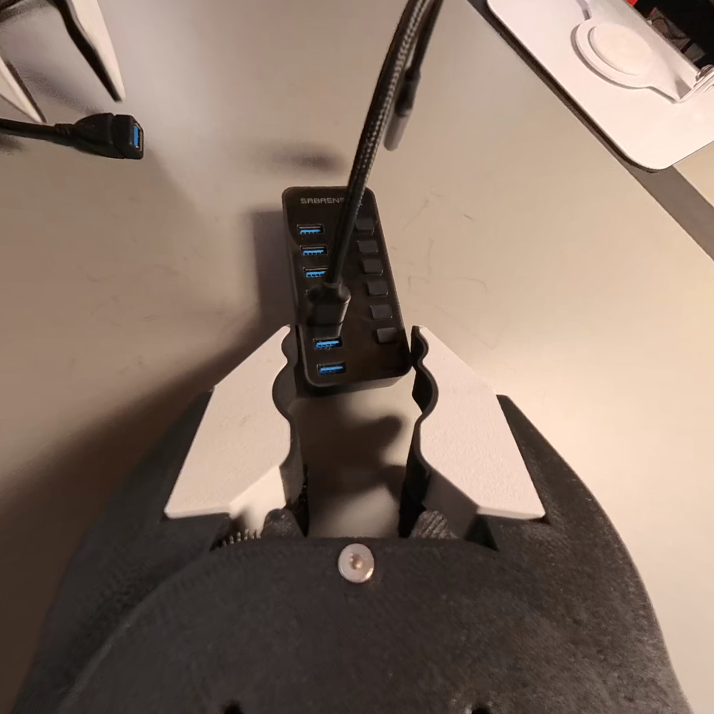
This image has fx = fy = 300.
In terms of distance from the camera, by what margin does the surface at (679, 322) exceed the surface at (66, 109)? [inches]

1.1 inches

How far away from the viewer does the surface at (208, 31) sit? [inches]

8.3 inches

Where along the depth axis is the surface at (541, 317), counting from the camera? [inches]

7.4 inches

